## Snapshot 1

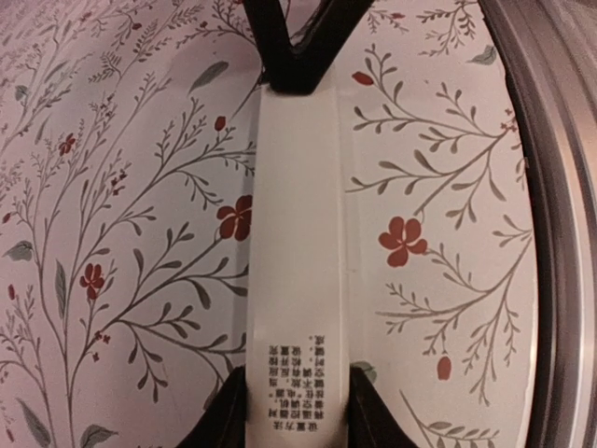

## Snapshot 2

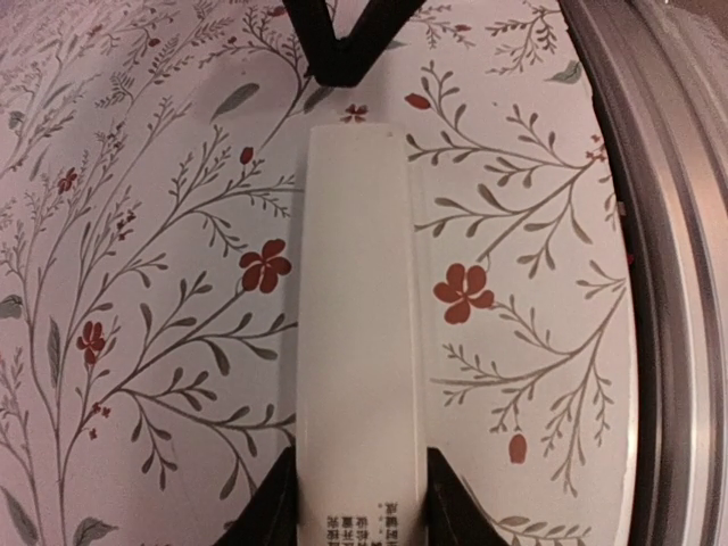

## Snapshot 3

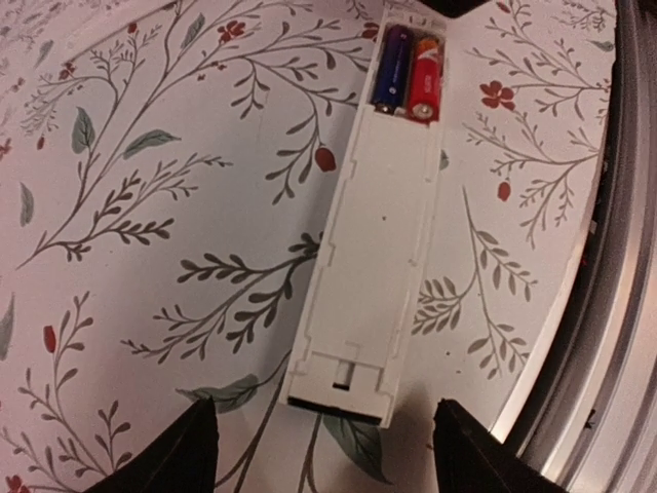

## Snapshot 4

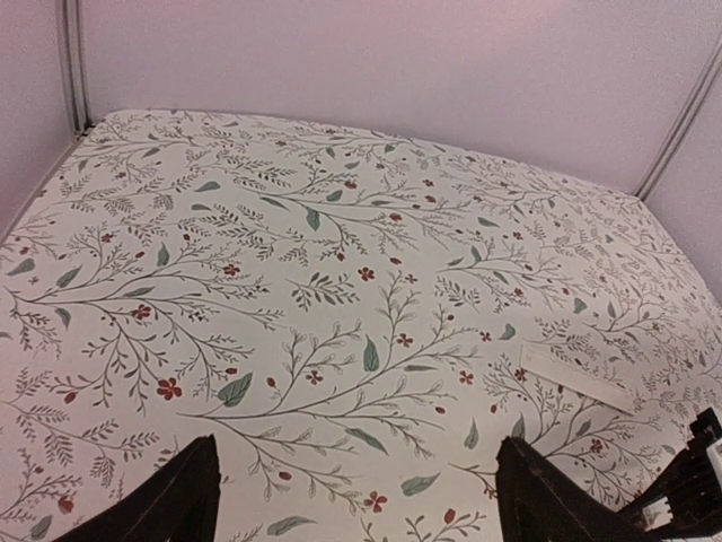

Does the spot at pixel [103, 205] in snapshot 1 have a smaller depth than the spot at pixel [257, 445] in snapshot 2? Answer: No
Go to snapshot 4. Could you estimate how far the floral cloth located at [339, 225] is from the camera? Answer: 41.4 centimeters
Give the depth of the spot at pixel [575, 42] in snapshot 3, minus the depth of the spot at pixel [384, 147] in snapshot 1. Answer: 2.5 centimeters
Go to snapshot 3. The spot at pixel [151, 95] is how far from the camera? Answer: 13.9 centimeters
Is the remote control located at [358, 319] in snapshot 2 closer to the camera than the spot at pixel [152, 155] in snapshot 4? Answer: Yes
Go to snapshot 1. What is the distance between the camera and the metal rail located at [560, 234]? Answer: 10.7 centimeters
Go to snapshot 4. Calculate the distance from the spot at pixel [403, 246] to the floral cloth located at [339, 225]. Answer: 7.3 centimeters
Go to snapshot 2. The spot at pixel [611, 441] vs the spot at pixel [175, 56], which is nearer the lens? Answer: The spot at pixel [611, 441]
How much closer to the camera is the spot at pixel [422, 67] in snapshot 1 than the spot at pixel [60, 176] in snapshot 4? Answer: 23.6 centimeters
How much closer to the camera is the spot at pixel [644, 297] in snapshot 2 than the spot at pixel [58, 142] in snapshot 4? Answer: 33.7 centimeters
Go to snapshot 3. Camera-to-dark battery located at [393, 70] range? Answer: 11.2 centimeters
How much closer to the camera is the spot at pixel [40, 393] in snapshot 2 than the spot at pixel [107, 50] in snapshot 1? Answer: 6.5 centimeters
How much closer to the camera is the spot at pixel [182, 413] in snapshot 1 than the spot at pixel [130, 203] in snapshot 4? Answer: 27.1 centimeters
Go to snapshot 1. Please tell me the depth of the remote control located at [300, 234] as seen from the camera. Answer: 9.1 centimeters
